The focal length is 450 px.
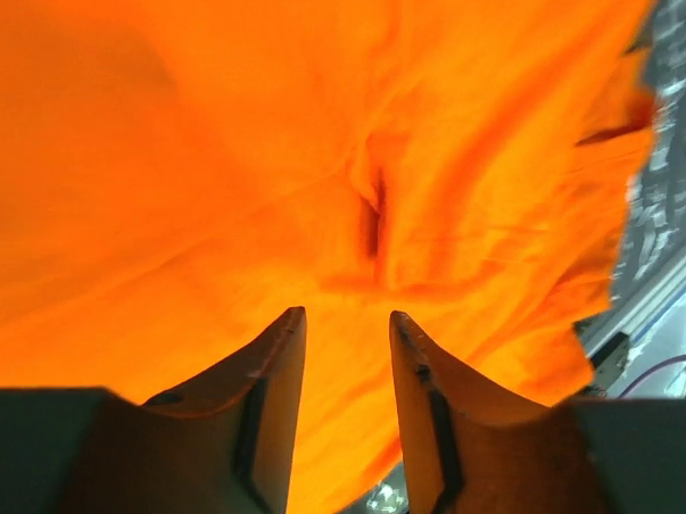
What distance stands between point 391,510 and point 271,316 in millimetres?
229

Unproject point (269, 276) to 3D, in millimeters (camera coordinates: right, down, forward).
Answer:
(-30, 8, 183)

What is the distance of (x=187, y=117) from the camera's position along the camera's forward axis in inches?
5.50

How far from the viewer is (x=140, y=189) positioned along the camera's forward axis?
0.141 meters

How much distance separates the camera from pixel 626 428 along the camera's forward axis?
31 mm

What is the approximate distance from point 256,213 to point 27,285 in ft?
0.248

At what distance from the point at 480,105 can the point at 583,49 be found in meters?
0.066

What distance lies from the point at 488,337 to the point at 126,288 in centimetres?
23.0

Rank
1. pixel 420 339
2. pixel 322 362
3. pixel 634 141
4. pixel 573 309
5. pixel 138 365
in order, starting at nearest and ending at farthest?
pixel 420 339 < pixel 138 365 < pixel 322 362 < pixel 634 141 < pixel 573 309

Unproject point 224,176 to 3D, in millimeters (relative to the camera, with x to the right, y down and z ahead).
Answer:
(-41, -28, 155)

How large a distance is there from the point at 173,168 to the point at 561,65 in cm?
18.8

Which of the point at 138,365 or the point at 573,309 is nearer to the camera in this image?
the point at 138,365

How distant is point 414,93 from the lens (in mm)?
180

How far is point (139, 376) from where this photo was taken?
0.169 m

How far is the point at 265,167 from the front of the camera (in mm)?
162

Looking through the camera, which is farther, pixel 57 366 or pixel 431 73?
pixel 431 73

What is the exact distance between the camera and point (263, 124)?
15.5cm

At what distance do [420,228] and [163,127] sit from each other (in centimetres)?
12.4

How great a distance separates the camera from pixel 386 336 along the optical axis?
241 mm

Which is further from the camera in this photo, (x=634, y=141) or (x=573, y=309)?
(x=573, y=309)

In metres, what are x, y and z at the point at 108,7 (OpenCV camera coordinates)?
(-0.061, -0.065, 0.117)

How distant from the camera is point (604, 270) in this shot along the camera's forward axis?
13.06 inches

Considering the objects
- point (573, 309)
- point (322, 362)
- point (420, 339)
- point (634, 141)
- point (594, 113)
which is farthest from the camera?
point (573, 309)
